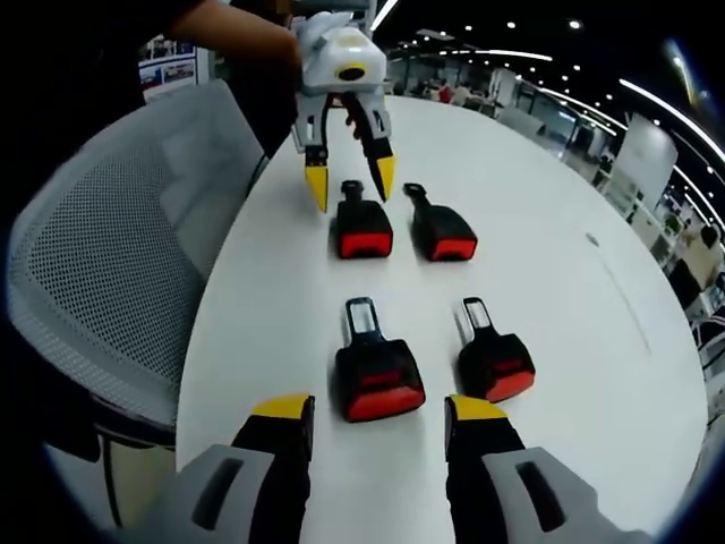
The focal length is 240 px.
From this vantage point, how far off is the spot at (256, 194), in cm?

Maybe 30.3 cm.

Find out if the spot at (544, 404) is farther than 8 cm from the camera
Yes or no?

yes

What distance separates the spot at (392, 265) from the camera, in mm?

Close to 234 mm.

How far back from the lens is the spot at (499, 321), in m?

Approximately 0.203 m.

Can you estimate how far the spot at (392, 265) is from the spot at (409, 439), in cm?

Best guess: 15.6 cm.

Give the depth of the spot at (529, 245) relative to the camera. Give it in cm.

28.8 cm or so.

